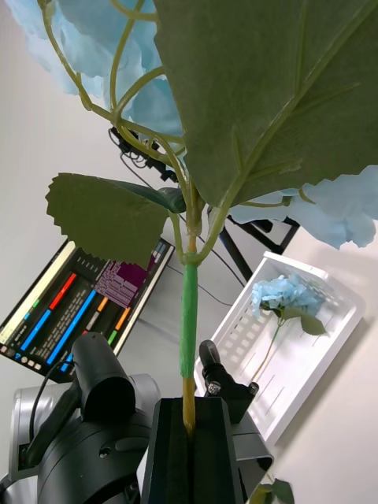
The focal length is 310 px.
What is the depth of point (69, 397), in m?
0.22
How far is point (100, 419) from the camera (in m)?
0.21
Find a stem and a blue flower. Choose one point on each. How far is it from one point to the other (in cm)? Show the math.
Stem: at (281, 323), depth ≈ 74.6 cm
Blue flower: at (293, 291), depth ≈ 67.3 cm
Offset across the image ≈ 8.5 cm
Depth offset = 74.6 - 67.3 = 7.3 cm
Distance = √(offset across the image² + depth offset²) = √(8.5² + 7.3²) = 11.2 cm
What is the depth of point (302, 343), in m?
0.67
